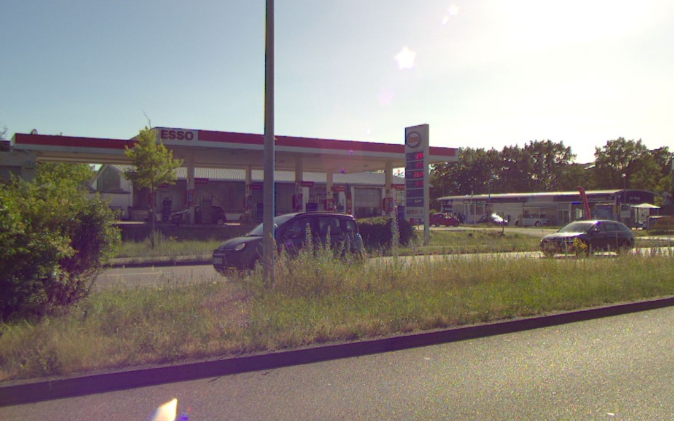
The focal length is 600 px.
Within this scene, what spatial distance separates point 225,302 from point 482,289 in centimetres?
341

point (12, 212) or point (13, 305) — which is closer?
point (12, 212)

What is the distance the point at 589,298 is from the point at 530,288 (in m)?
0.88

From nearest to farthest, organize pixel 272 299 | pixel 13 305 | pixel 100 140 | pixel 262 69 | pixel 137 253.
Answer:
pixel 13 305 → pixel 272 299 → pixel 262 69 → pixel 137 253 → pixel 100 140

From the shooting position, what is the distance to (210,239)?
26.6 metres

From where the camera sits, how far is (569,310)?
835 centimetres

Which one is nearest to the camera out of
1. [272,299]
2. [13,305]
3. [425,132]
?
[13,305]

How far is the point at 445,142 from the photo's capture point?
4586 cm

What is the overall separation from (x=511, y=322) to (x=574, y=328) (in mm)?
722

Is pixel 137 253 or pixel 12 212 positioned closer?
pixel 12 212

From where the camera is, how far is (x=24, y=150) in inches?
1420

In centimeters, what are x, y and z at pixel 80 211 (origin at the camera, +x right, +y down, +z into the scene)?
(-309, 1, 714)

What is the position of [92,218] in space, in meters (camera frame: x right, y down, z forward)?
(-2.97, 0.09, 7.21)

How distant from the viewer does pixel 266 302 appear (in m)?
7.26

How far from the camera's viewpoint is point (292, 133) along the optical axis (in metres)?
38.8

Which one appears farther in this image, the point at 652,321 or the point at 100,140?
the point at 100,140

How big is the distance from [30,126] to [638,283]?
42240 millimetres

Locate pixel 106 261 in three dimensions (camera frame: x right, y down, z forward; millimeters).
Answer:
(-2977, 628, 7668)

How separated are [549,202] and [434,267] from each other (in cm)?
6823

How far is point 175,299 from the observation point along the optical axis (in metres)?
7.37

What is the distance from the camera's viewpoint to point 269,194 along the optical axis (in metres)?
8.88

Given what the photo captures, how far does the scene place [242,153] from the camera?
4583 centimetres

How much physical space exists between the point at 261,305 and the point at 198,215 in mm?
33279
